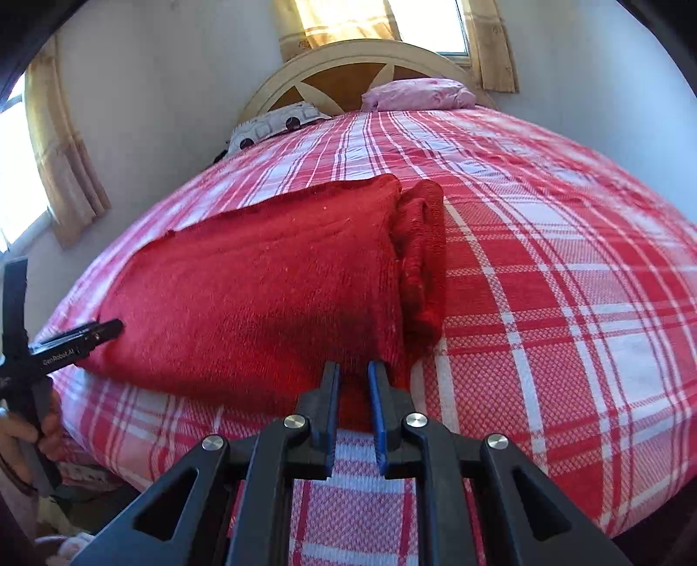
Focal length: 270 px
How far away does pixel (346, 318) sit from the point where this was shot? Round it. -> roughly 5 inches
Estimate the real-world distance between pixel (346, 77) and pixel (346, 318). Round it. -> roughly 77 inches
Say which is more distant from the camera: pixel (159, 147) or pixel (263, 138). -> pixel (159, 147)
